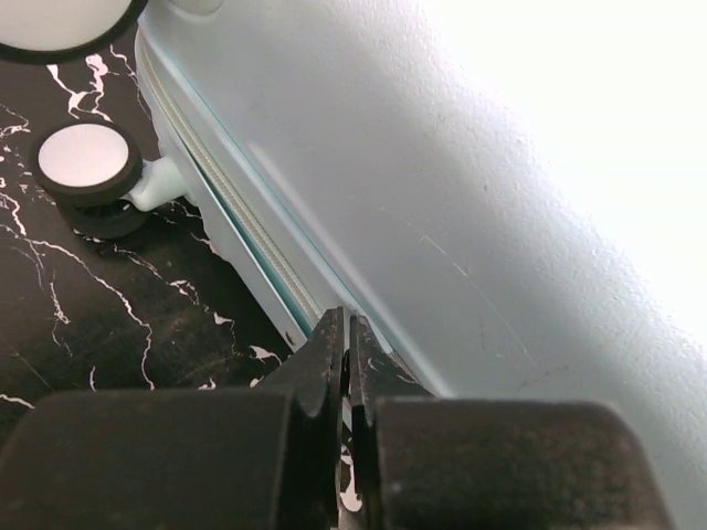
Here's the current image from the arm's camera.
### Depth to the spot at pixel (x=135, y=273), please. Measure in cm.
roughly 27.0 centimetres

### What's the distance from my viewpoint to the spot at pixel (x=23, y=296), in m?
roughly 0.247 metres

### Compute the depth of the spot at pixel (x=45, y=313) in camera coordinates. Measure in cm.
roughly 24.7 centimetres

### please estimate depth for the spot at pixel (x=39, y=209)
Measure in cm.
roughly 26.5 centimetres

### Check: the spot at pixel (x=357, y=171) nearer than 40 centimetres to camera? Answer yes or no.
yes

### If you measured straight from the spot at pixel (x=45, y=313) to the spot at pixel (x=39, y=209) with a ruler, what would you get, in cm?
roughly 6.7 centimetres

